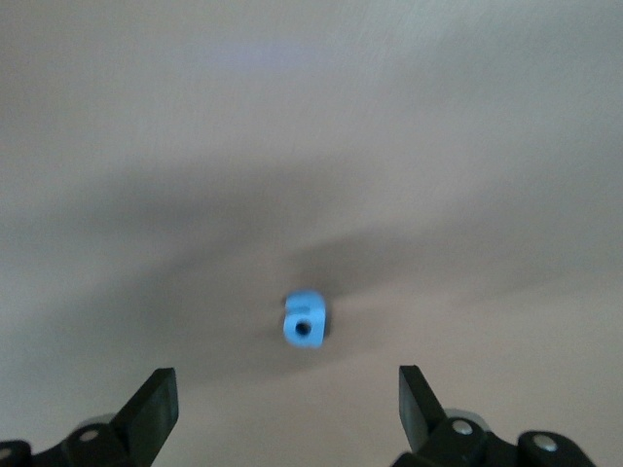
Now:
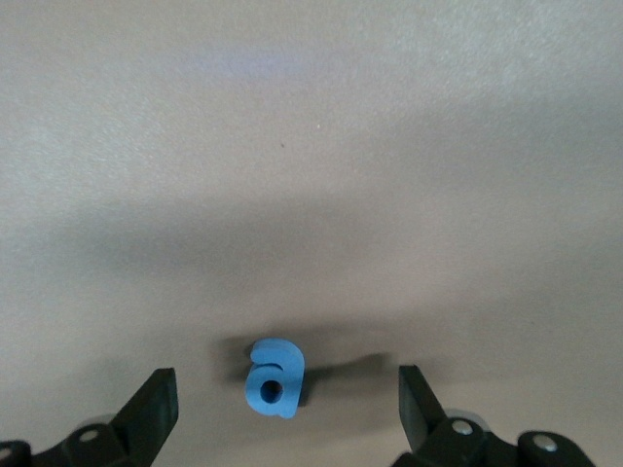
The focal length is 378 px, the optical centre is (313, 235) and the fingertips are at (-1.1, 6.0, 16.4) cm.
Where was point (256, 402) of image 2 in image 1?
[292, 339]
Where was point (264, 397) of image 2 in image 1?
[297, 334]
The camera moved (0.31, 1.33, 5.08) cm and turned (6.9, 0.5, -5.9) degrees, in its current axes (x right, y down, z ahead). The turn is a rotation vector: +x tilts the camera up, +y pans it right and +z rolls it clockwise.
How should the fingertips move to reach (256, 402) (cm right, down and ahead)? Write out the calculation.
In image 1: (292, 339)
Lens distortion: small, but there's too little parallax to triangulate reliably
Depth ≈ 16.1 cm
Right of the camera = (x - centre x) * depth / focal length = (256 - 313) * 16.1 / 378 = -2.4 cm
Down from the camera = (y - centre y) * depth / focal length = (402 - 235) * 16.1 / 378 = 7.1 cm
From the fingertips = (right, down, depth) - fingertips = (-2.4, 7.1, 16.1) - (-1.1, 6.0, 16.4) = (-1.3, 1.1, -0.3) cm
Is that point where the fingertips would close? maybe
